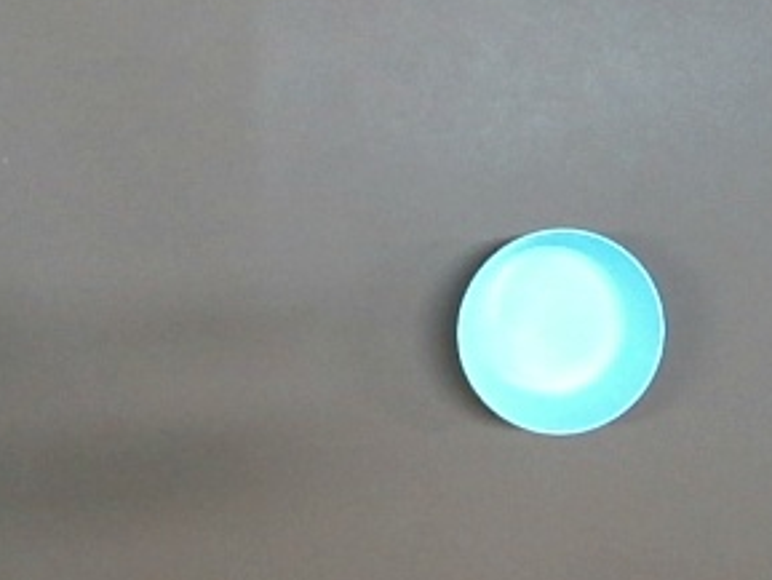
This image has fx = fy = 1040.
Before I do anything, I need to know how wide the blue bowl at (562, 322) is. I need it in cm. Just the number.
12.1
